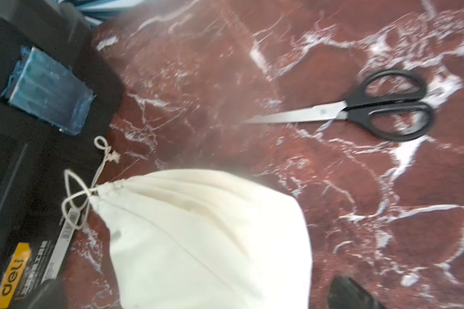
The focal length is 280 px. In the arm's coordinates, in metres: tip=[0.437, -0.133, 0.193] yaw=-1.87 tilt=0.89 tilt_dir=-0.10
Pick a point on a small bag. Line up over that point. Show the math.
Small bag: at (208, 237)
Spot straight below the gripper: (228, 274)
Error right in the image ≈ -0.012 m
Error up in the image ≈ 0.021 m
Image right, in the arm's axes = (cos(yaw), sin(yaw)) = (cos(-1.87), sin(-1.87)) = (-0.295, -0.956)
Image up, in the arm's axes = (-sin(yaw), cos(yaw)) = (0.956, -0.295)
Move = error right · image right + error up · image up = -0.012 · (-0.295, -0.956) + 0.021 · (0.956, -0.295) = (0.024, 0.005) m
Goal = tip + move = (0.437, -0.133) + (0.024, 0.005) = (0.461, -0.128) m
Distance to move = √(0.024² + 0.005²) = 0.025 m
Lined up before the move (within 0.02 m)? 0.025 ≥ 0.02, so no
